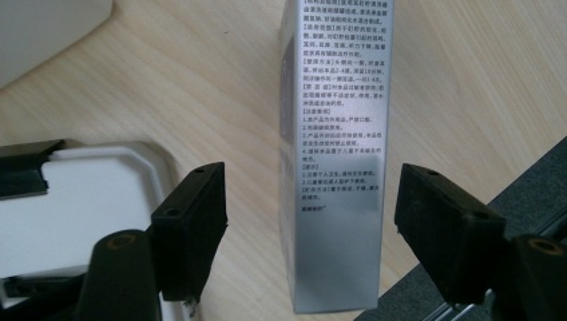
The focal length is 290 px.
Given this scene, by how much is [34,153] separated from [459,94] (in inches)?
10.40

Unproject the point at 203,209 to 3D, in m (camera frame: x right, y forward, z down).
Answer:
(-0.022, 0.081, 0.013)

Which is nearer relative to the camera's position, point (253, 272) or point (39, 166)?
point (39, 166)

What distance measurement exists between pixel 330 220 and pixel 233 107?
0.11 meters

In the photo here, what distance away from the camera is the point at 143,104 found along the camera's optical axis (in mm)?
181

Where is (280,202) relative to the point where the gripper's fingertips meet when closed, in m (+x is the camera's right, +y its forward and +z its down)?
(-0.010, 0.077, 0.019)

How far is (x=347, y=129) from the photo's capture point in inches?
4.23

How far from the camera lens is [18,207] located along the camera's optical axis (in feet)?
0.52

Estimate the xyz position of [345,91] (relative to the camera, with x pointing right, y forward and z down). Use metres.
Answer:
(0.023, 0.105, -0.025)

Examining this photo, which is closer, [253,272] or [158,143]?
[158,143]

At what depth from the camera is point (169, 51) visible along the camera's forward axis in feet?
0.58

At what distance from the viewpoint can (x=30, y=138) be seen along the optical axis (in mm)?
178

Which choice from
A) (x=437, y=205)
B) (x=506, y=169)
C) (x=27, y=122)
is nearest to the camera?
(x=437, y=205)

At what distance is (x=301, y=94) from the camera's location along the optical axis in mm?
104

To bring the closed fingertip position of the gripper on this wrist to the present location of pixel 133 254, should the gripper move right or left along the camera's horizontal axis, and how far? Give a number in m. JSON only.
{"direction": "left", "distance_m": 0.041}

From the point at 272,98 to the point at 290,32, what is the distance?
0.243 ft

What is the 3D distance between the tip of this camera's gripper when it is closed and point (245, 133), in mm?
88

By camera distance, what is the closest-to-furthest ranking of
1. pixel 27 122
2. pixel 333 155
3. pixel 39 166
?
1. pixel 333 155
2. pixel 39 166
3. pixel 27 122

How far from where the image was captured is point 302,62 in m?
0.10

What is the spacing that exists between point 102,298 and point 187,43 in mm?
162

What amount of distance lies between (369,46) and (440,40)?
0.392 feet

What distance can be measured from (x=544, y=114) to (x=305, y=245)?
21.1 centimetres

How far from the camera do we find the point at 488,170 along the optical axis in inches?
8.17

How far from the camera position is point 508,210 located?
35.64 inches

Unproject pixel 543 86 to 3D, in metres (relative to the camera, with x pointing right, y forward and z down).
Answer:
(0.182, 0.201, -0.053)

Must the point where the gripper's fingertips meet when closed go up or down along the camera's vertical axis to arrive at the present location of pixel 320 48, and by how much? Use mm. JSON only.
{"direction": "up", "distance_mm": 48}

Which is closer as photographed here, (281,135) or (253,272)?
(281,135)
